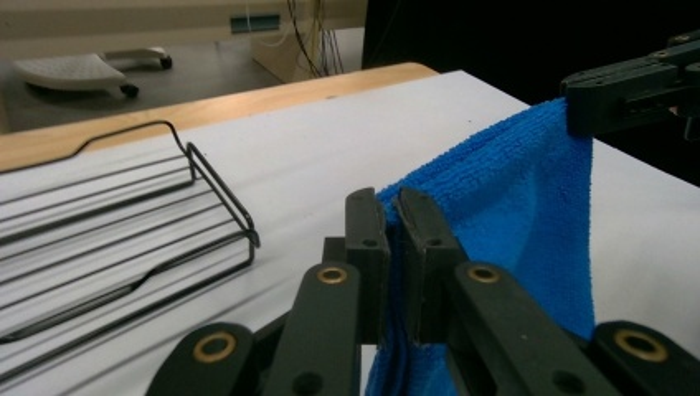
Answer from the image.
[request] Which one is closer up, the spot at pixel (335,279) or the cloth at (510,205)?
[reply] the spot at pixel (335,279)
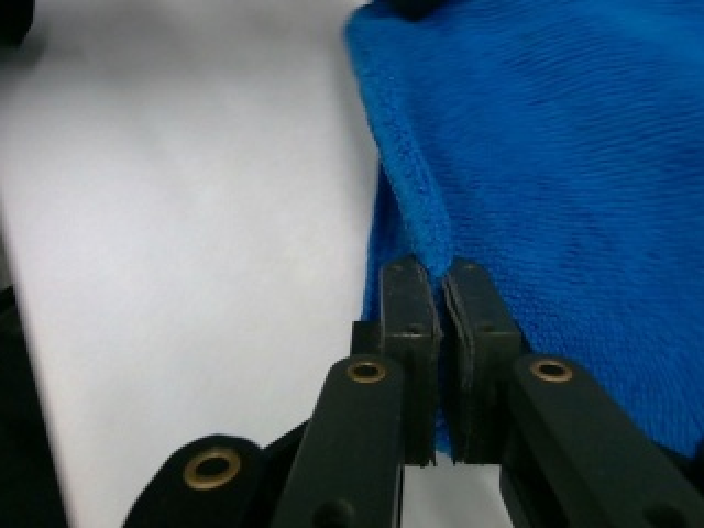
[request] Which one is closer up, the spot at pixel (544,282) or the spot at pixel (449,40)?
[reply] the spot at pixel (544,282)
